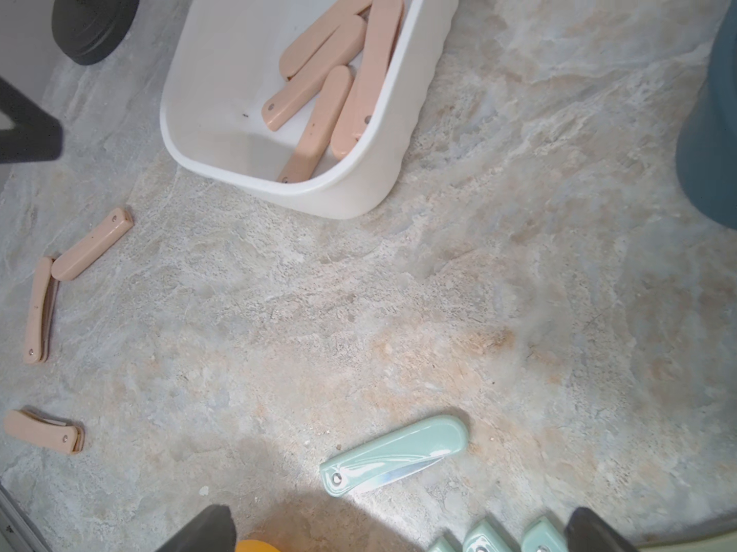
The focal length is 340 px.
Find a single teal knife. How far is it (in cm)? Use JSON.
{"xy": [391, 456], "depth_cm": 21.4}
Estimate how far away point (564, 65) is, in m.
0.215
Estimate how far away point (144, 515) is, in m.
0.282
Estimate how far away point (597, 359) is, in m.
0.191
